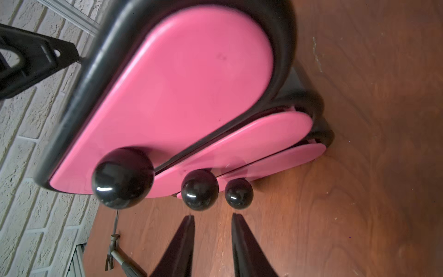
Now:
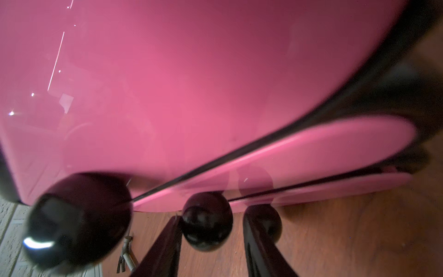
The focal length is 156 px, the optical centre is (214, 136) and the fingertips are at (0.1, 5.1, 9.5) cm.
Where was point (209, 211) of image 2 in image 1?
[202, 181]
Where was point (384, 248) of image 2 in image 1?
[317, 197]
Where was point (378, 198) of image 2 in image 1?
[314, 166]
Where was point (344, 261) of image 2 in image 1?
[295, 212]
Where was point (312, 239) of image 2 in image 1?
[275, 201]
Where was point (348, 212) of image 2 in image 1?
[296, 178]
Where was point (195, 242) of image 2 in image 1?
[193, 202]
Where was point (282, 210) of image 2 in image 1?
[254, 183]
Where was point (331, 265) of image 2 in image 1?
[287, 216]
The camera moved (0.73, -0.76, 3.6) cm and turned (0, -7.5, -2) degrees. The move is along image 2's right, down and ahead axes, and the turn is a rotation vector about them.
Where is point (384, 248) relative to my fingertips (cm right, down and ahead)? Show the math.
Same point in image 1: (317, 197)
Lens distortion: small
Corrected for the turn = (317, 197) rotated by (0, 7.5, 2) degrees = (347, 208)
Parallax in y = 208 - 248 = -40 px
Pixels from centre = 208 - 136 = 72 px
Depth = (focal length * move down - pixels from centre * move ahead) / parallax = (156 * (-0.76) - 72 * 3.6) / (-40) = (-118.56 - 259.2) / (-40) = -377.76 / (-40) = 9.4 cm
Right of the camera: about 10.3 cm
Down from the camera: about 6.4 cm
Offset = (right, down, depth) - fingertips = (10.3, 6.4, 9.4) - (0.1, 5.1, 9.5) = (10.2, 1.3, -0.1) cm
Between the fingers? no
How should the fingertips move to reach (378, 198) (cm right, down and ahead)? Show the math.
Same point in image 1: (314, 166)
Lens distortion: small
Corrected for the turn = (314, 166) rotated by (0, 7.5, 2) degrees = (344, 173)
Parallax in x = 344 - 378 = -34 px
Pixels from centre = 344 - 214 = 130 px
Depth = (focal length * move right - pixels from centre * move ahead) / parallax = (156 * 0.73 - 130 * 3.6) / (-34) = (113.88 - 468) / (-34) = -354.12 / (-34) = 10.4 cm
Right of the camera: about 11.0 cm
Down from the camera: about 3.9 cm
Offset = (right, down, depth) - fingertips = (11.0, 3.9, 10.4) - (0.1, 5.1, 9.5) = (10.9, -1.2, 0.9) cm
Between the fingers? no
